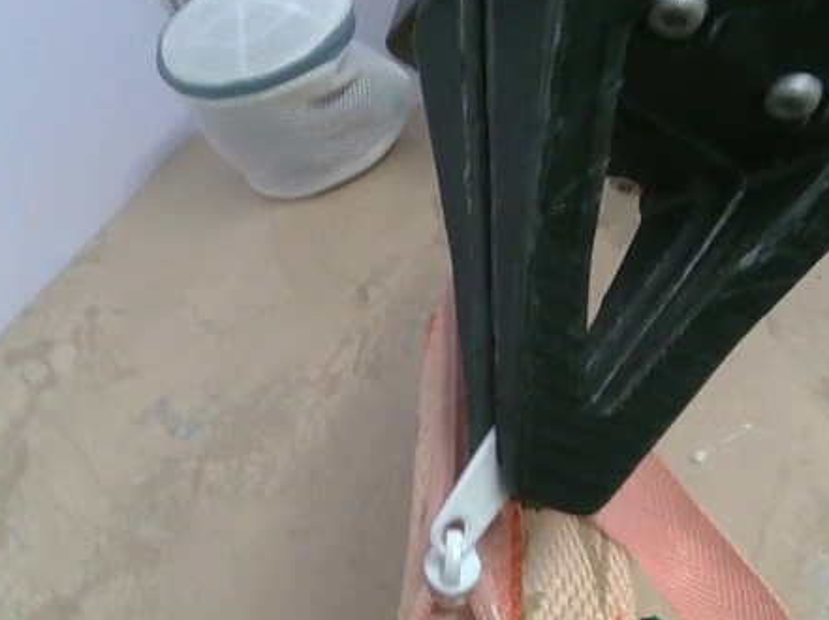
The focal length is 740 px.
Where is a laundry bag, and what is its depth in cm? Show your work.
Position in the image: (303, 108)
Endpoints: (204, 131), (354, 31)
Size in the image = sqrt((354 - 204)^2 + (131 - 31)^2) = 180 px
True size ≈ 13.4 cm
Distance = focal length * true size / size in the image = 740 * 13.4 / 180 = 55.1 cm
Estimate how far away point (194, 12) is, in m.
0.546
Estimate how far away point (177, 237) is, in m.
0.627
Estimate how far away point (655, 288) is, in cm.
11.2
